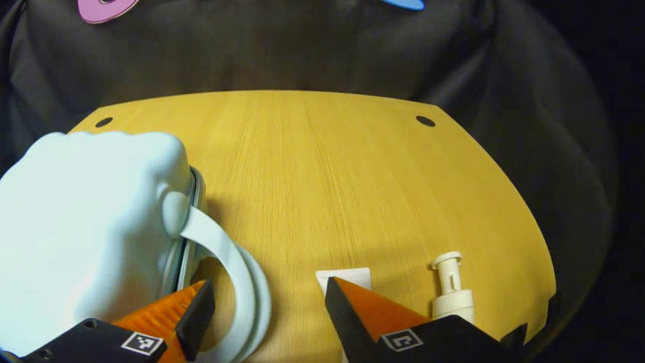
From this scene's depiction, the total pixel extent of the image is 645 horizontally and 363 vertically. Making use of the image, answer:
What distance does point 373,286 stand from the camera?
0.721 ft

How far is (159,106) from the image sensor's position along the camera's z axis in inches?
17.64

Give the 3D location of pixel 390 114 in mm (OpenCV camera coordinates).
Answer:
(171, -179, 531)

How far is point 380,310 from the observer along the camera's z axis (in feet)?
0.35

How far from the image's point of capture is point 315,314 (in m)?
0.19

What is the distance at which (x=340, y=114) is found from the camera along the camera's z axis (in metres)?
0.49

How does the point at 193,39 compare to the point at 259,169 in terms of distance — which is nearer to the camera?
the point at 259,169

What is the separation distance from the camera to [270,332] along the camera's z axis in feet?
0.55

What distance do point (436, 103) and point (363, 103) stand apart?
288 mm

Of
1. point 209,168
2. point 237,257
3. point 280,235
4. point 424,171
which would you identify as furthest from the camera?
point 424,171

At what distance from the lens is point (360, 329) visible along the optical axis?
91 mm

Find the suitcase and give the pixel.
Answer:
(71, 242)

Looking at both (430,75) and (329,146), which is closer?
(329,146)

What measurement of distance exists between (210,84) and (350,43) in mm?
379

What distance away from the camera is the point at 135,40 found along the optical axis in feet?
1.09

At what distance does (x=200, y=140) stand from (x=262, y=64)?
0.952ft

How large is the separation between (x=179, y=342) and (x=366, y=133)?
444mm

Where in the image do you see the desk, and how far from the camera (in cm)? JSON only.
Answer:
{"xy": [326, 169], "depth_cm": 34.2}

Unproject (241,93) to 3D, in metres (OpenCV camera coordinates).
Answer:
(-0.193, -0.256, 0.525)
